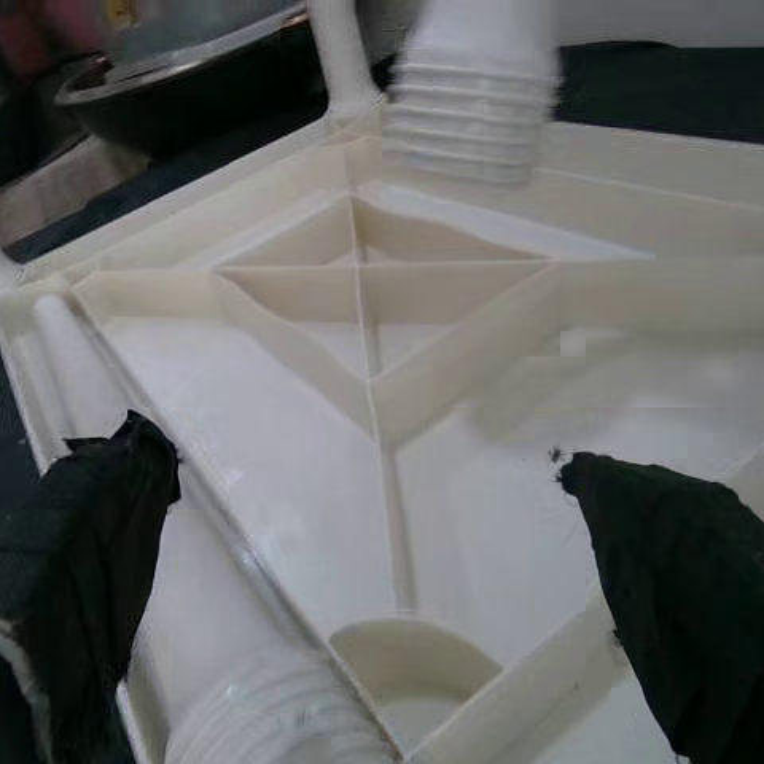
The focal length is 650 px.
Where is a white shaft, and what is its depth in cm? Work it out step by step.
Location: (354, 94)
Opposite edges: (322, 61), (365, 53)
Size in pixels = √((365 - 322)² + (61 - 53)²) = 44 px
Actual size ≈ 3.6 cm
Distance from the camera = focal length × actual size / size in pixels = 650 × 3.6 / 44 = 53.2 cm
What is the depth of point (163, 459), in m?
0.10
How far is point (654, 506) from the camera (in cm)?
8.0
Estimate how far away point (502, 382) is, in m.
0.26
